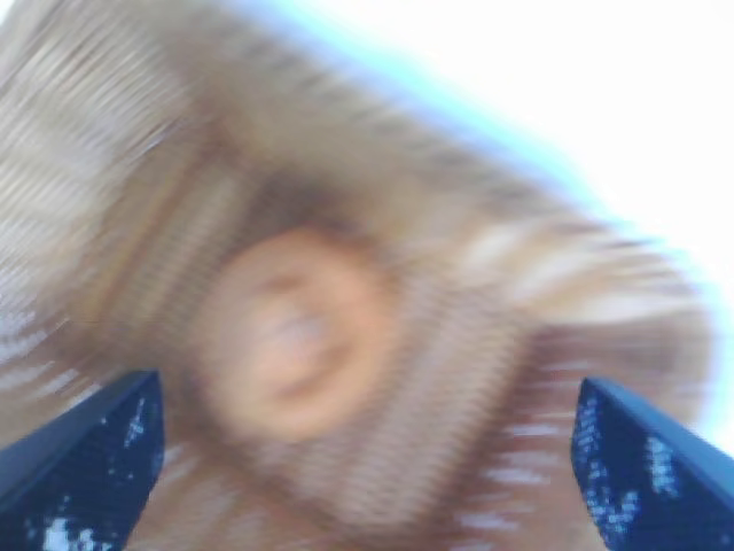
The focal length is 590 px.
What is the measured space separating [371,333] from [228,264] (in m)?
0.08

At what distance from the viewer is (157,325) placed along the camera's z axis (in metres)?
0.30

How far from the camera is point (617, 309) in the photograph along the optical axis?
11.81 inches

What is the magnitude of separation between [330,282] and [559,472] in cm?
14.7

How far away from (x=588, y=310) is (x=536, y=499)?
0.10 metres

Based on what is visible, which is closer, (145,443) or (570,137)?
(145,443)

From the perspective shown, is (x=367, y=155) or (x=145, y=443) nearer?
(x=145, y=443)

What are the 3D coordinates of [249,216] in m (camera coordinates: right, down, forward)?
(-0.065, -0.025, 0.313)

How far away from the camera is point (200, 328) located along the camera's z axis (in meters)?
0.30

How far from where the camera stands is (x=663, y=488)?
0.298 feet

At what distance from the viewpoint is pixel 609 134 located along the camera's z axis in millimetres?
316

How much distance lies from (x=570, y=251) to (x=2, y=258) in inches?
10.68

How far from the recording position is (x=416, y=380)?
0.30 m

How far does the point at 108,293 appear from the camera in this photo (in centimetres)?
30.6

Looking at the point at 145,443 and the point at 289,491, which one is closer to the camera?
the point at 145,443

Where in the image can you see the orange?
[298,333]

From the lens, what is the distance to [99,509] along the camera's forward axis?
0.10 meters

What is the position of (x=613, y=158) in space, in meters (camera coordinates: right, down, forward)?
(0.128, -0.055, 0.314)
